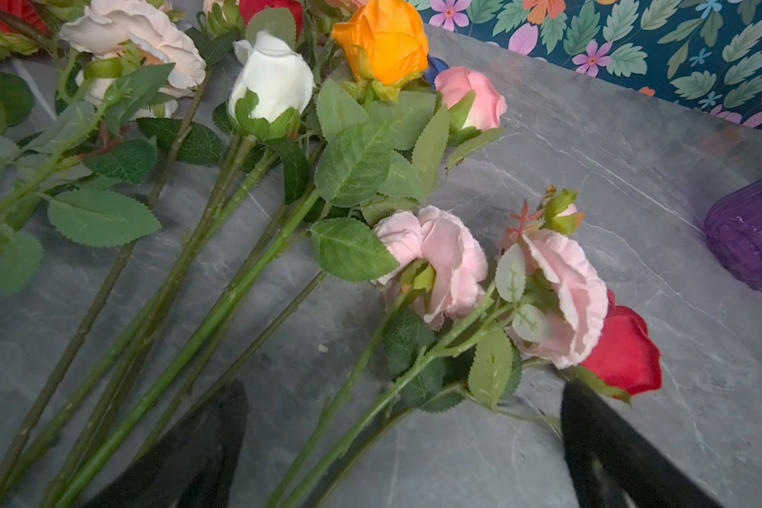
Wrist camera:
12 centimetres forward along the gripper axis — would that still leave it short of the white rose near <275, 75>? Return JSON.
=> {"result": true}
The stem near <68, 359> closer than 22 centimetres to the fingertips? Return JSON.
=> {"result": true}
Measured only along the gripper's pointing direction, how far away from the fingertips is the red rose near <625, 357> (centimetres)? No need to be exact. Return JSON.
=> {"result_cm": 8}
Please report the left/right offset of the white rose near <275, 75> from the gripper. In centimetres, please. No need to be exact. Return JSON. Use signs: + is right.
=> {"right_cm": -8}
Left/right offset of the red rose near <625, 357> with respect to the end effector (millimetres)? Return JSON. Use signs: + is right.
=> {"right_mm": 132}
